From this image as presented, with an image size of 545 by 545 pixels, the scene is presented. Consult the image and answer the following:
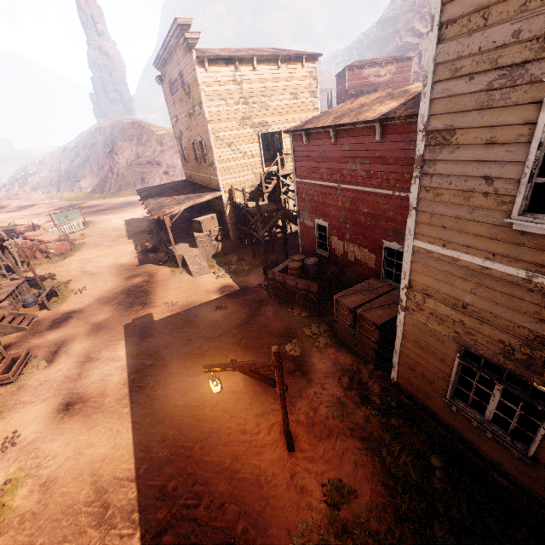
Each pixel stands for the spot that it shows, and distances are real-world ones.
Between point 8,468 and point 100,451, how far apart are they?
8.16 ft

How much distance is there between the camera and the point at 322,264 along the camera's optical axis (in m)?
12.3

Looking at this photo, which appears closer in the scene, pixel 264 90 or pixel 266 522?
pixel 266 522

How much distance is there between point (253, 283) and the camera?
14844 mm

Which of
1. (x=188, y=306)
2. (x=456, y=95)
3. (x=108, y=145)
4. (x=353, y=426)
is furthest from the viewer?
(x=108, y=145)

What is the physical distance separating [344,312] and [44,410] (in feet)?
34.6

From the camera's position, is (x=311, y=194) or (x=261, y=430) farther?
(x=311, y=194)

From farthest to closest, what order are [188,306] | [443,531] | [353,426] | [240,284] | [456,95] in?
[240,284] > [188,306] > [353,426] > [443,531] > [456,95]

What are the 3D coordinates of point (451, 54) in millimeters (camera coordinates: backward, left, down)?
(-3723, -2449, -2972)

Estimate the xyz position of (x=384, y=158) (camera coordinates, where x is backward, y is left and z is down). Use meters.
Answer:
(-8.53, -3.51, -3.56)

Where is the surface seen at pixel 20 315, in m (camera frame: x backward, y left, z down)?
(-14.25, 13.16, 2.25)

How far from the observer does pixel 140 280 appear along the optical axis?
672 inches

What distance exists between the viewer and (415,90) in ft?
27.4

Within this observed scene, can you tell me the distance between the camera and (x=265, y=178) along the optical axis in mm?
18094

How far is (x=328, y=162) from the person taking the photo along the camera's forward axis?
10.8m

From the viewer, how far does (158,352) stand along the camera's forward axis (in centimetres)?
1088

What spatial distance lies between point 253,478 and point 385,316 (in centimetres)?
561

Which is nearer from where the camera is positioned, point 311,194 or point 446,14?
point 446,14

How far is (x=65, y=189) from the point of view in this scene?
63.0 metres

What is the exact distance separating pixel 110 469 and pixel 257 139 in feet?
57.1

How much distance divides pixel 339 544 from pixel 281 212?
13.5 m

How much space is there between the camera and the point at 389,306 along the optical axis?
8703 mm

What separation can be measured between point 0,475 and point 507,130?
43.2 ft
